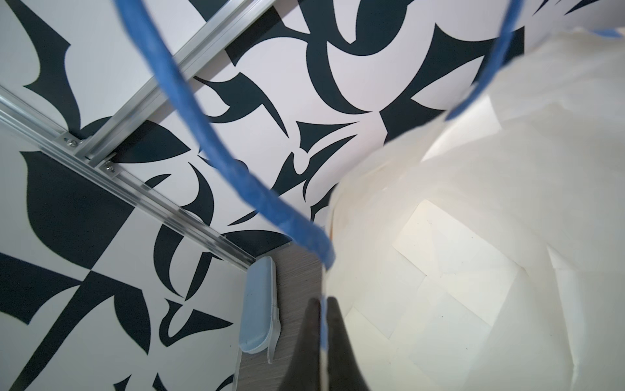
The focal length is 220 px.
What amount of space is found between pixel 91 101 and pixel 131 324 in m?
0.331

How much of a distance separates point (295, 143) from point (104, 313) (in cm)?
38.7

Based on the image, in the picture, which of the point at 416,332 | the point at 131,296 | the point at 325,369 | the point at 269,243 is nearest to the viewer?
the point at 325,369

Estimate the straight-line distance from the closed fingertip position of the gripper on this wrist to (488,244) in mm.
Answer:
280

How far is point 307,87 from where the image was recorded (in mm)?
337

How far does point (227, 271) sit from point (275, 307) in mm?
173

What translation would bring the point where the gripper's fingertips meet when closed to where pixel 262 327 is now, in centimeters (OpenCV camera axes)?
(-10.7, 19.6, 31.6)

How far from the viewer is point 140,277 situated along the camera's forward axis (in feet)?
1.261

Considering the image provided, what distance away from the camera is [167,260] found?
431 millimetres

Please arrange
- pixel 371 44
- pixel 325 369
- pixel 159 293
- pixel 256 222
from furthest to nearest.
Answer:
pixel 256 222, pixel 159 293, pixel 371 44, pixel 325 369

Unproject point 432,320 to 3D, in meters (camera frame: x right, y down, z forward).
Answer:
(0.151, 0.165, 0.290)

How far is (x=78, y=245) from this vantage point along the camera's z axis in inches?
12.96

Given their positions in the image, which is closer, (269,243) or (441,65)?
(441,65)

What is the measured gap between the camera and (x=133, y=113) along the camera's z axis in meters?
0.321

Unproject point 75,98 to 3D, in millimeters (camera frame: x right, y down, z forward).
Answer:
(-353, -122, 315)

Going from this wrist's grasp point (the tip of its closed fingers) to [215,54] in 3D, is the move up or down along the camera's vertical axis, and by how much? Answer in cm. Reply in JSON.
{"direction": "up", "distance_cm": 21.2}

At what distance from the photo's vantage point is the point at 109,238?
0.363 m

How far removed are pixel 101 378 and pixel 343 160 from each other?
1.598 ft

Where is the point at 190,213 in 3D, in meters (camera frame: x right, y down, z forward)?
(-0.278, 0.051, 0.473)

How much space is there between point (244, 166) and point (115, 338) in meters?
0.318

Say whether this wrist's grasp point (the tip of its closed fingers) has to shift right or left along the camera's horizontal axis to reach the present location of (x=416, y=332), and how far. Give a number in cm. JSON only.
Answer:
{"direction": "right", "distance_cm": 12.8}

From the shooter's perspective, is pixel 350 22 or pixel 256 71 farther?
pixel 256 71

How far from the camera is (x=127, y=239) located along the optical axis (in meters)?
0.384

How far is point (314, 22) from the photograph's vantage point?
11.29 inches

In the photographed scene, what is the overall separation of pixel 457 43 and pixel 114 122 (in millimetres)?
521

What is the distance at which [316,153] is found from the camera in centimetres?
41.1

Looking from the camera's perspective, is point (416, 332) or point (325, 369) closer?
point (325, 369)
